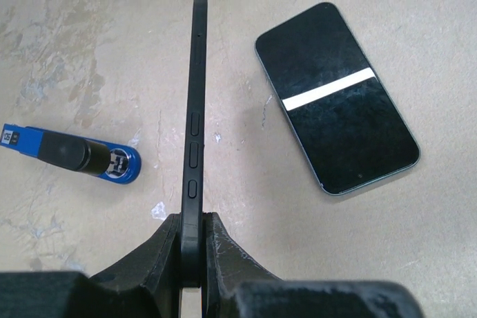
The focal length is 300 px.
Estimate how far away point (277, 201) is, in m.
0.236
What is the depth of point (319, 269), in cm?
22.1
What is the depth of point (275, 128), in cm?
24.3
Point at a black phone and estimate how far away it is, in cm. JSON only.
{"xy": [357, 142], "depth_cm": 21.3}
